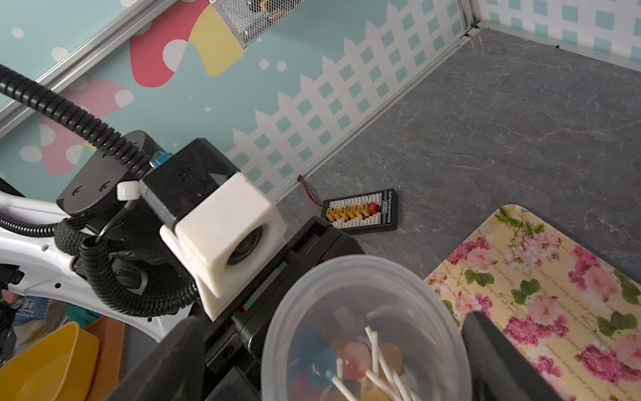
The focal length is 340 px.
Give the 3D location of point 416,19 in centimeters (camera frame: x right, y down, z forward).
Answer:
(22.4, -39.3, 74.6)

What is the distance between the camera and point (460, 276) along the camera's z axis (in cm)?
48.4

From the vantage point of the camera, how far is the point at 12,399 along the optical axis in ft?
2.584

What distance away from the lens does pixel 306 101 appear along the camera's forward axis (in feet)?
2.463

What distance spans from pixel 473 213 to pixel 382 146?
235 millimetres

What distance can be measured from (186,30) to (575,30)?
2.337 ft

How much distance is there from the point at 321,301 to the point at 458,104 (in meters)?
0.641

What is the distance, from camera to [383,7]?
69.9 centimetres

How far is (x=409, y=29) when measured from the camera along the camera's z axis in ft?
2.474

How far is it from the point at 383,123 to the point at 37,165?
0.651m

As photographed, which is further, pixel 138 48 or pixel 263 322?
pixel 138 48

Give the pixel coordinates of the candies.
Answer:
(354, 358)

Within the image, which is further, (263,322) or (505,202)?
(505,202)

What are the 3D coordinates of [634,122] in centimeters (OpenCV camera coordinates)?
(44.9, -10.4, 46.9)

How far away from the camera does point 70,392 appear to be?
0.683m

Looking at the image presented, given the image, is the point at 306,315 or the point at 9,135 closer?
the point at 306,315

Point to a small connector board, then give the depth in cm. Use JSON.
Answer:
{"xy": [360, 209], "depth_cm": 61.2}

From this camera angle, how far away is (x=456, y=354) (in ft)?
0.300

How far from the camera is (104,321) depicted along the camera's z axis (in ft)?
2.650
